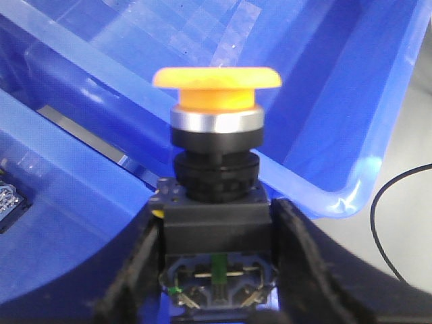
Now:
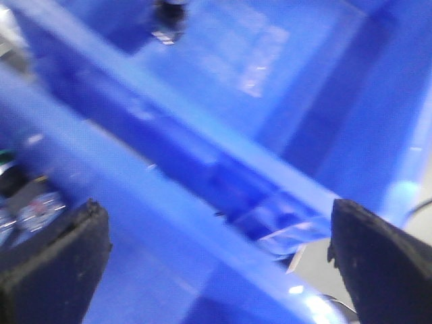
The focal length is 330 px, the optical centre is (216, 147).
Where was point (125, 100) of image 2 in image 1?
[74, 80]
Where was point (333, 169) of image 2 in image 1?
[306, 148]
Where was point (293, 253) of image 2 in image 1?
hidden
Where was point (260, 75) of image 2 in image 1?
[232, 53]
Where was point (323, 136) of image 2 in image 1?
[297, 115]
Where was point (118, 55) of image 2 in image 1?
[62, 30]
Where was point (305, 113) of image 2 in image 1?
[278, 92]
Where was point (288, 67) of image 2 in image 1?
[260, 44]
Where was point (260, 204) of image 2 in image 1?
hidden
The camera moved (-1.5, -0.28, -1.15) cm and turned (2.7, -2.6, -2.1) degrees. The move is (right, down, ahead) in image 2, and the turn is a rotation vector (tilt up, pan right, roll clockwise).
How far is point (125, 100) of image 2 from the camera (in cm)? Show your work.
Match in image 1: (74, 80)
Lens distortion: small
Corrected for the turn = (74, 80) rotated by (-2.7, 2.6, 2.1) degrees = (95, 92)
Parallax in x = 95 - 125 = -30 px
Pixels from centre = 95 - 216 = -121 px
Depth = (focal length × move right - pixels from centre × move ahead) / parallax = (330 × (-1.5) - (-121) × (-1.15)) / (-30) = (-495 - 139.15) / (-30) = -634.15 / (-30) = 21.1 cm
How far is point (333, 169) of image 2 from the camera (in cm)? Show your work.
Match in image 1: (306, 148)
Lens distortion: small
Corrected for the turn = (306, 148) rotated by (-2.7, 2.6, 2.1) degrees = (322, 167)
Parallax in x = 322 - 333 = -11 px
Pixels from centre = 322 - 216 = 106 px
Depth = (focal length × move right - pixels from centre × move ahead) / parallax = (330 × (-1.5) - 106 × (-1.15)) / (-11) = (-495 - (-121.9)) / (-11) = -373.1 / (-11) = 33.9 cm
